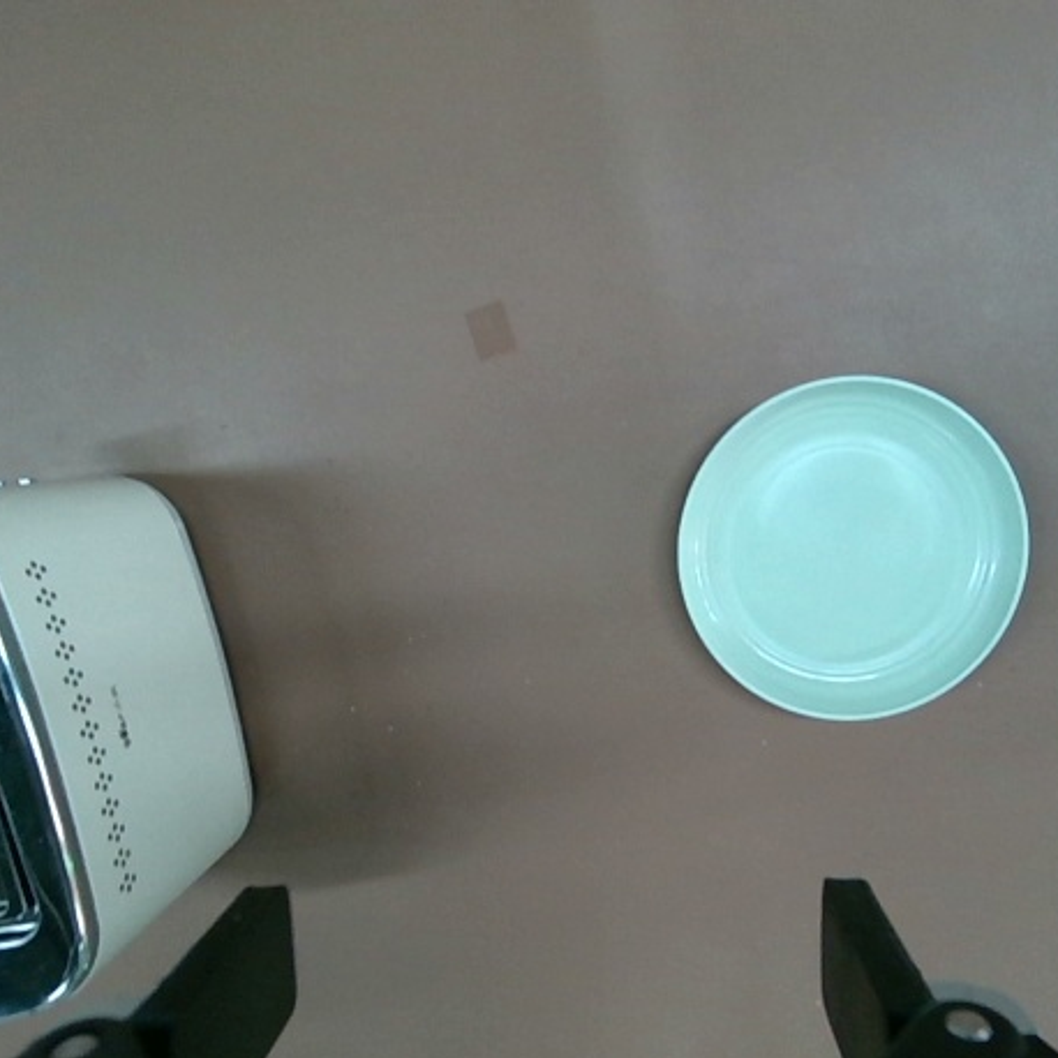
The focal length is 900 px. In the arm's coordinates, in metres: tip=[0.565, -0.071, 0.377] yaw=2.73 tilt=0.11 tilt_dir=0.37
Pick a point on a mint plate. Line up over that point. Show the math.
Mint plate: at (853, 544)
Where the gripper would land: (651, 562)
Gap right in the image ≈ 0.120 m
Gap up in the image ≈ 0.012 m
Image right, in the arm's axes = (cos(yaw), sin(yaw)) = (cos(2.73), sin(2.73)) = (-0.916, 0.400)
Image up, in the arm's axes = (-sin(yaw), cos(yaw)) = (-0.400, -0.916)
Move = gap right × image right + gap up × image up = 0.120 × (-0.916, 0.400) + 0.012 × (-0.400, -0.916) = (-0.115, 0.037) m
Target = tip + move = (0.565, -0.071) + (-0.115, 0.037) = (0.450, -0.034) m
Distance to move = √((-0.115)² + 0.037²) = 0.121 m
Lined up to begin with (within 0.02 m)? 0.121 ≥ 0.02, so no
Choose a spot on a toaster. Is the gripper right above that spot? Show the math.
Toaster: at (128, 691)
Where the gripper would land: (651, 562)
Gap right in the image ≈ -0.263 m
Gap up in the image ≈ -0.045 m
Image right, in the arm's axes = (cos(yaw), sin(yaw)) = (cos(2.73), sin(2.73)) = (-0.916, 0.400)
Image up, in the arm's axes = (-sin(yaw), cos(yaw)) = (-0.400, -0.916)
Move = gap right × image right + gap up × image up = -0.263 × (-0.916, 0.400) + (-0.045) × (-0.400, -0.916) = (0.259, -0.064) m
Target = tip + move = (0.565, -0.071) + (0.259, -0.064) = (0.824, -0.135) m
Distance to move = √(0.259² + (-0.064)²) = 0.267 m
Lined up (within 0.02 m)? 0.267 ≥ 0.02, so no
